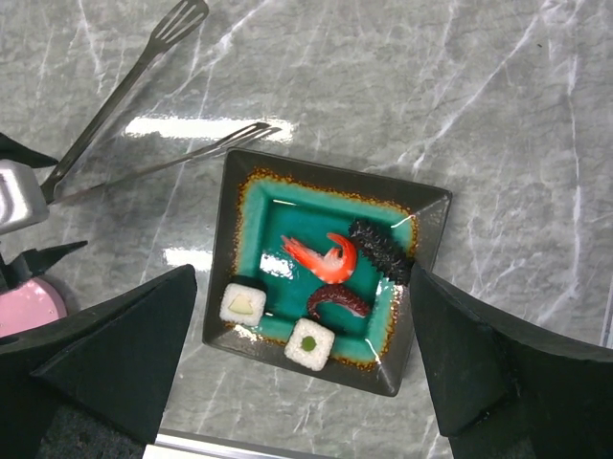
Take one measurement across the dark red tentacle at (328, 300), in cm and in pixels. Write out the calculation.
Physical size ≈ 5.4 cm
Opposite edges: (307, 302), (362, 299)
Size in the image = √((362 − 307)² + (302 − 299)²) = 55 px
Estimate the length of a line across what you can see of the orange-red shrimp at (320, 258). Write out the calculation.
Physical size ≈ 5.9 cm
Opposite edges: (294, 258), (356, 258)
Size in the image = 356 − 294 = 62 px
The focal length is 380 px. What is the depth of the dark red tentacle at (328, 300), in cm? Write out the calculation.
Distance = focal length × physical size / size in the image = 380 × 5.4 / 55 = 37.3 cm
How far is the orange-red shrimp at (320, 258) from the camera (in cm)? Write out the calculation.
Distance = focal length × physical size / size in the image = 380 × 5.9 / 62 = 36.2 cm
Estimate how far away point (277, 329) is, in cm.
38.5
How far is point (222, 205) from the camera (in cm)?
36.2
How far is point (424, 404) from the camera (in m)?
0.386
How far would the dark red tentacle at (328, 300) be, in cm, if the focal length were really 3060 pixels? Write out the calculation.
Distance = focal length × physical size / size in the image = 3060 × 5.4 / 55 = 300.4 cm
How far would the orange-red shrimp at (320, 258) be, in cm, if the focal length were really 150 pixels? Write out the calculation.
Distance = focal length × physical size / size in the image = 150 × 5.9 / 62 = 14.3 cm
